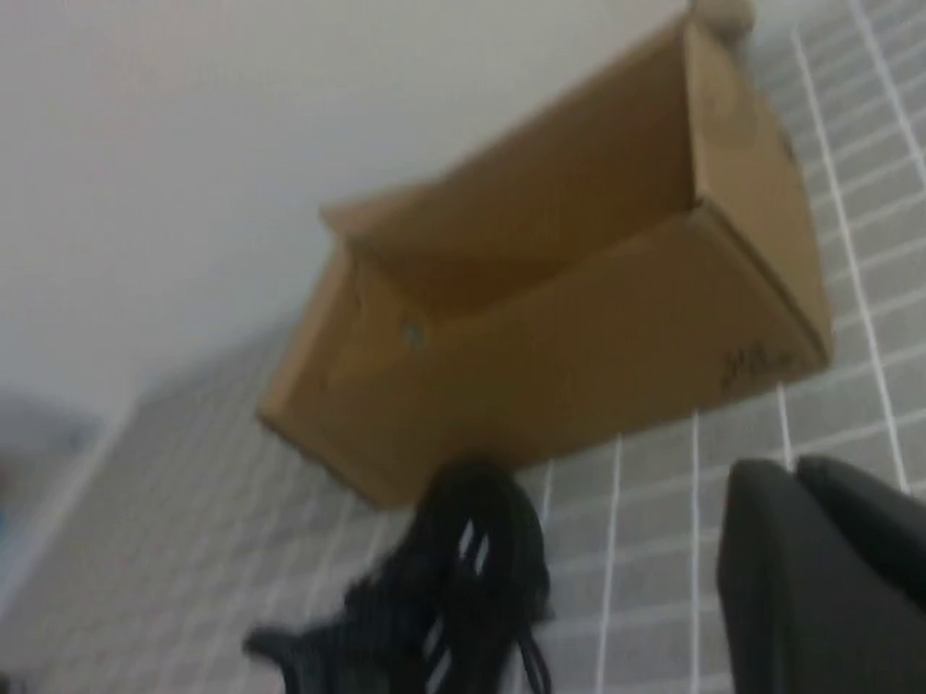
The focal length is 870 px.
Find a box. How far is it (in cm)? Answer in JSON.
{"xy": [578, 347], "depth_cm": 45.6}
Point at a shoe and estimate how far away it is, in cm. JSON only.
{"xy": [433, 592], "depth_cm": 48.7}
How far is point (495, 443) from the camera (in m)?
0.536
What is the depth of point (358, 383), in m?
0.511
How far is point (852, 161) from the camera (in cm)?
53.7
